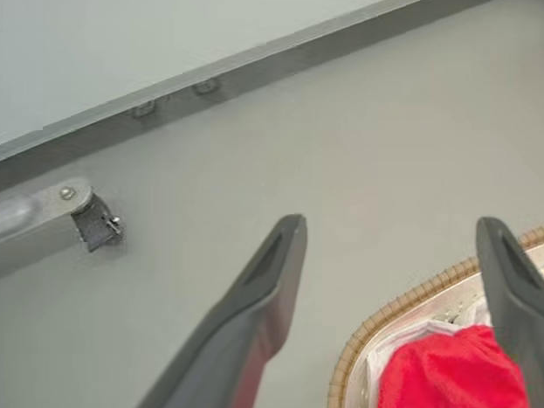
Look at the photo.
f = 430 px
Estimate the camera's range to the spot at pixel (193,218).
59.6 cm
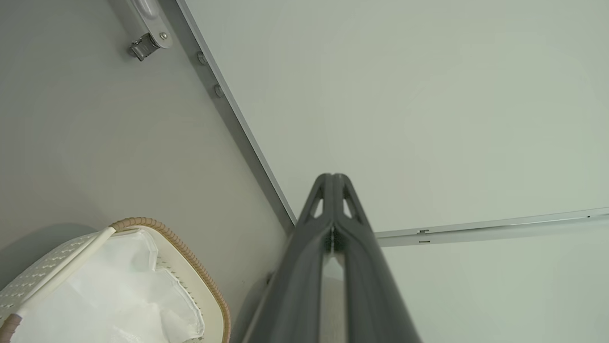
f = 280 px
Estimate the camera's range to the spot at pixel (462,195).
77.7 cm
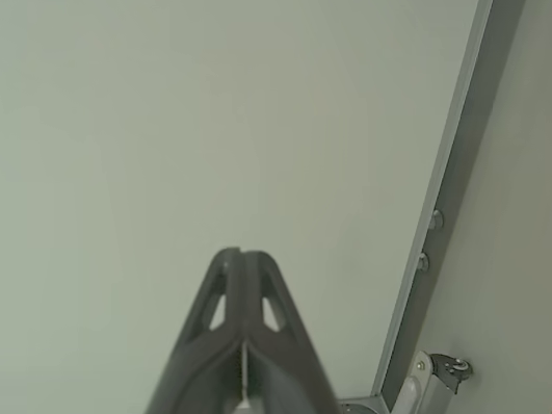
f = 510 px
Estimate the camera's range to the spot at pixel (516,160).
79.1 cm
